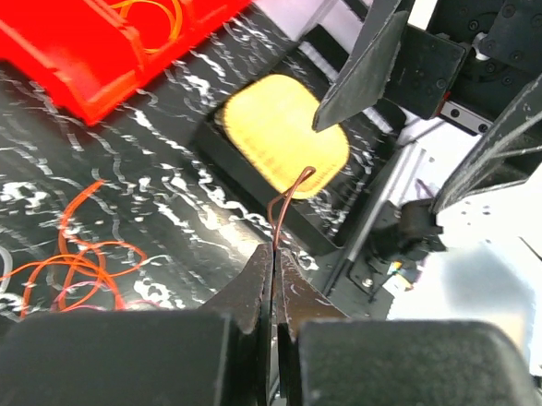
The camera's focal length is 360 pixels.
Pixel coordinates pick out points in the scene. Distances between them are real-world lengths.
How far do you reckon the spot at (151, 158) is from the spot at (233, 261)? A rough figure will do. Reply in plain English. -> Around 19 centimeters, point to point.
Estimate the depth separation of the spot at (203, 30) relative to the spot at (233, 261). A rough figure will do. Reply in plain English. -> It's 8 centimeters farther away.
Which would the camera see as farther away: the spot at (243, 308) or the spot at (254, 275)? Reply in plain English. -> The spot at (254, 275) is further away.
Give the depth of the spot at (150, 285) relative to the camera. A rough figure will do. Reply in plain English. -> Somewhere near 47 centimeters.
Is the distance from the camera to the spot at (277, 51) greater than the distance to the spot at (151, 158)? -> Yes
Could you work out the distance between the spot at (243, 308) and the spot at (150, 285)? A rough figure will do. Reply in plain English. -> Around 42 centimeters, point to point.
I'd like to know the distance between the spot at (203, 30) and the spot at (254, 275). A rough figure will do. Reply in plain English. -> roughly 60 centimeters
